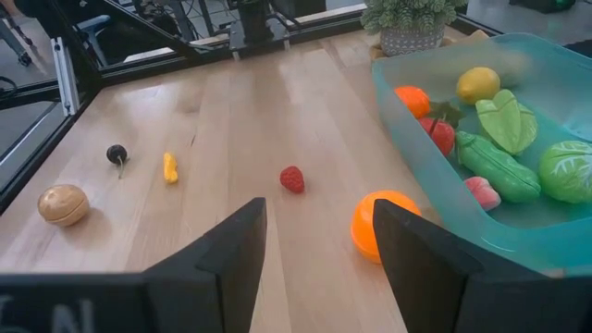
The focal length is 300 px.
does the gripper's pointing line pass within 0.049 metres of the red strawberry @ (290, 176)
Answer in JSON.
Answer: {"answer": false}
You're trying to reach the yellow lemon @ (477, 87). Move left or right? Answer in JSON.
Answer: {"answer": "right"}
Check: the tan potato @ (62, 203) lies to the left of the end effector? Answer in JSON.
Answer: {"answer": true}
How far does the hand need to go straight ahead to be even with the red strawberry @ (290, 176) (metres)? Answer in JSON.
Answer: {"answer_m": 0.184}
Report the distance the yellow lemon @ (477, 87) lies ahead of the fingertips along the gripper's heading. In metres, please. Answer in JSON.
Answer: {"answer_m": 0.253}
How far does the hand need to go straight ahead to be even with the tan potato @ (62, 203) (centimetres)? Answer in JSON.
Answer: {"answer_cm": 17.5}
